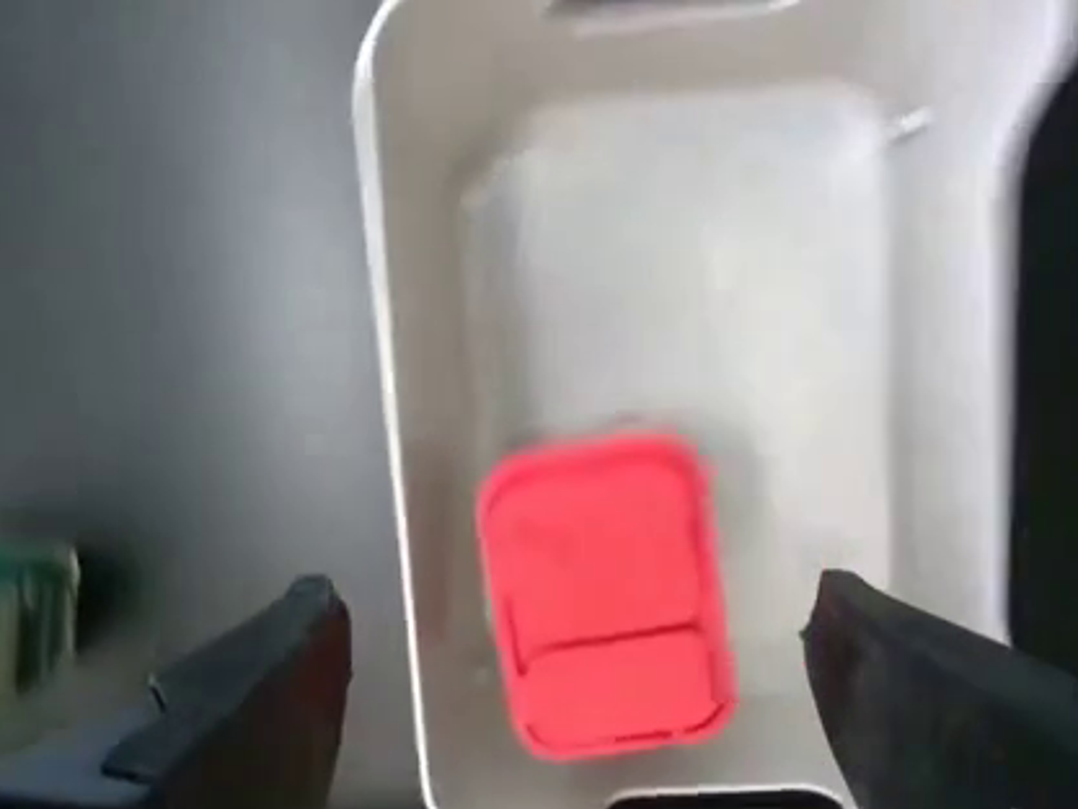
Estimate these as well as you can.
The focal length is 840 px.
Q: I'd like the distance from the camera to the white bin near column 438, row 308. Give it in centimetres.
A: 24.0 cm
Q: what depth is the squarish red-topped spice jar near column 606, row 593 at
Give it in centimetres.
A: 16.9 cm
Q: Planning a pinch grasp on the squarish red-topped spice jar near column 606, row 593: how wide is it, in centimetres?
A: 4.7 cm
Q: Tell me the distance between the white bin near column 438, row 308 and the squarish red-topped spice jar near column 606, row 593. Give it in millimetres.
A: 108 mm
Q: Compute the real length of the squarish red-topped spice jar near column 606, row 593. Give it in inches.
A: 2.6 in
